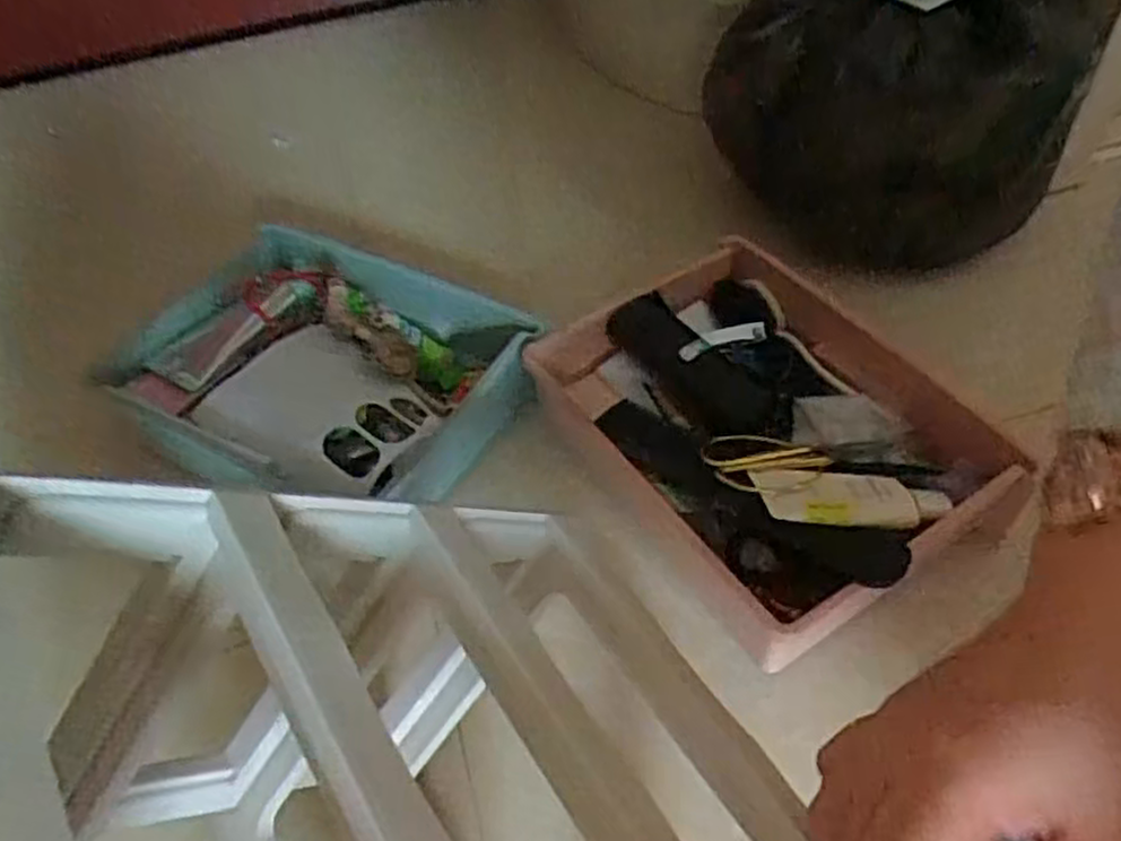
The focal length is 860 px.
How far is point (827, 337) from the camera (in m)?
0.497
